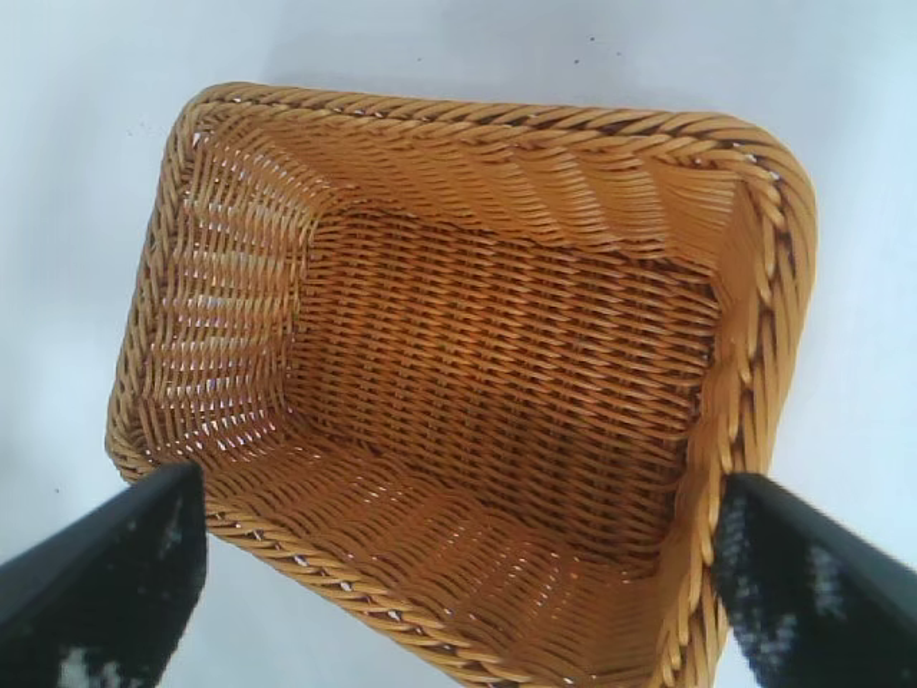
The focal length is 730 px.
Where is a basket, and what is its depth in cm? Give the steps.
Position in the image: (486, 113)
Endpoints: (395, 641), (513, 105)
Span in the image = sqrt((513 - 395)**2 + (641 - 105)**2) = 549 px
Real span ~ 18.2 cm
Distance = focal length * real span / span in the image = 730 * 18.2 / 549 = 24.2 cm
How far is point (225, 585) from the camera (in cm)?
41.9
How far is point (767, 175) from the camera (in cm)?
19.4
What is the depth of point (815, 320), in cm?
27.0
